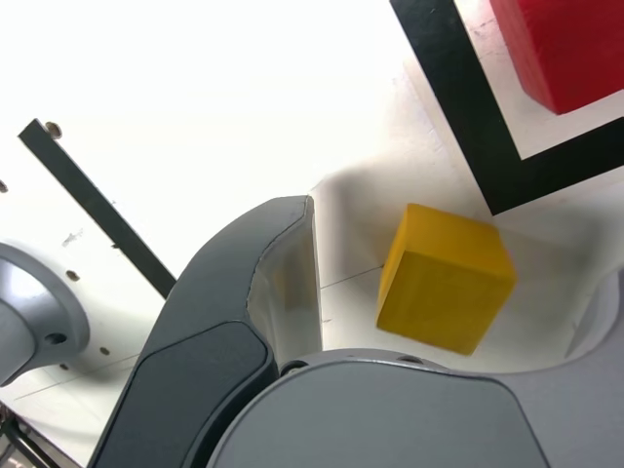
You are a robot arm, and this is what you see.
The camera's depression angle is 57 degrees.
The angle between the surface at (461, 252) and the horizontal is 86 degrees.
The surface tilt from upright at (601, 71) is 88 degrees.
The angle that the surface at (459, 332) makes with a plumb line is 88 degrees.
